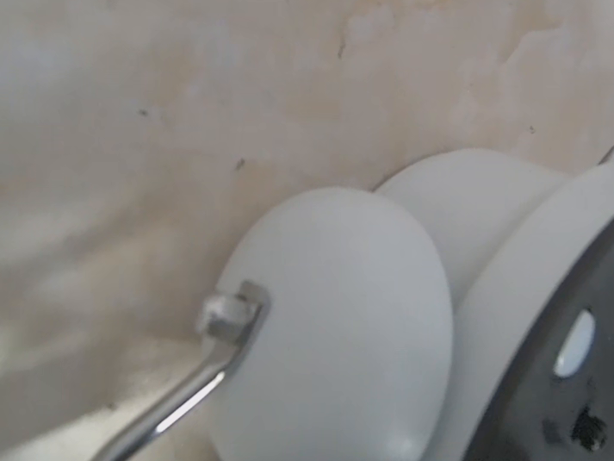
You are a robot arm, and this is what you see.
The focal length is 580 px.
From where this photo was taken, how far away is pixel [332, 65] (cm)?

10.6

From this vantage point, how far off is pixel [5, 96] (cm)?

7.6

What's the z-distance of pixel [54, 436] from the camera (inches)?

3.9

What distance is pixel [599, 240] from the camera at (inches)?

3.5

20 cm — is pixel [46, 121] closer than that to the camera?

Yes

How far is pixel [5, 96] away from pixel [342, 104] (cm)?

5.8

